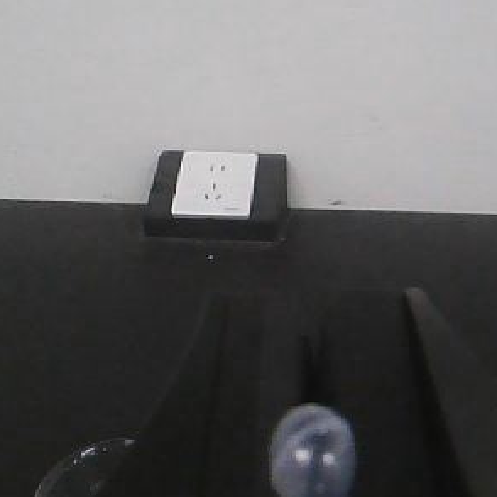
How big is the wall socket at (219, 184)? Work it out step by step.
Real size ≈ 8.4 cm
Opposite edges: (175, 183), (253, 186)
Apparent size = √((253 - 175)² + (186 - 183)²) = 78 px
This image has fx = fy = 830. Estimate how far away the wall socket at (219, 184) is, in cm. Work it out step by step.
Distance from the camera = focal length × real size / apparent size = 830 × 8.4 / 78 = 89.4 cm
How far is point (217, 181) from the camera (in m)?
0.899
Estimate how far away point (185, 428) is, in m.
0.087
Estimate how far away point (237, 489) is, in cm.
7.8
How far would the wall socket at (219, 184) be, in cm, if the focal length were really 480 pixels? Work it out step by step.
Distance from the camera = focal length × real size / apparent size = 480 × 8.4 / 78 = 51.7 cm
